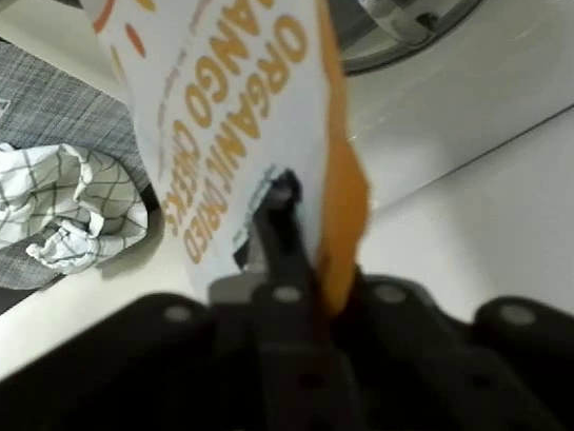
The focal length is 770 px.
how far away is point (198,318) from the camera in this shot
0.124 m

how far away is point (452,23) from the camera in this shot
0.575 m

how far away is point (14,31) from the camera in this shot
0.429 m

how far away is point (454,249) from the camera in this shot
0.632 m

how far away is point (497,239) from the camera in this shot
0.617 m

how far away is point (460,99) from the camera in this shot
0.639 m

